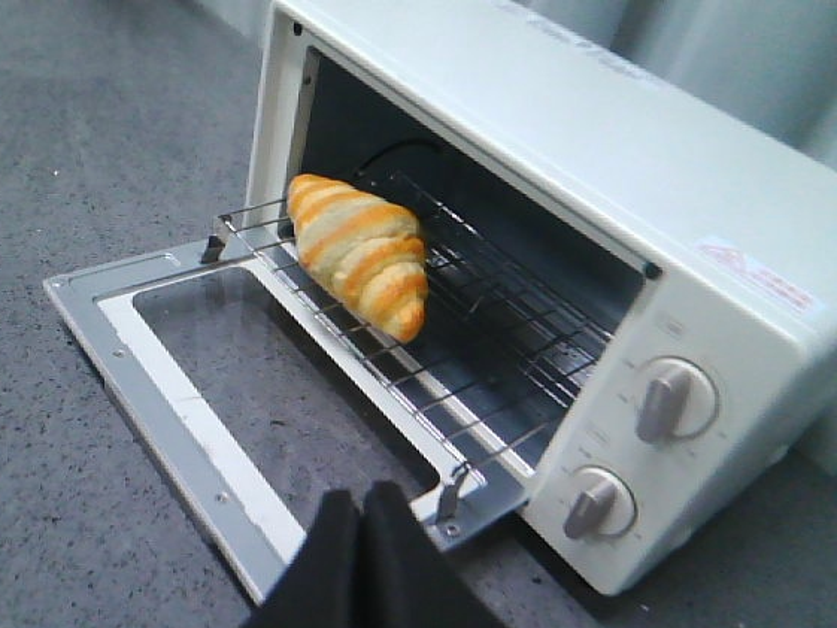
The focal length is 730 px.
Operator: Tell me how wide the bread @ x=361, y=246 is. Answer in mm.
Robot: 66 millimetres
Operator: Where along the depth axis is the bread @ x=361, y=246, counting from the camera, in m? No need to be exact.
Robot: 0.42 metres
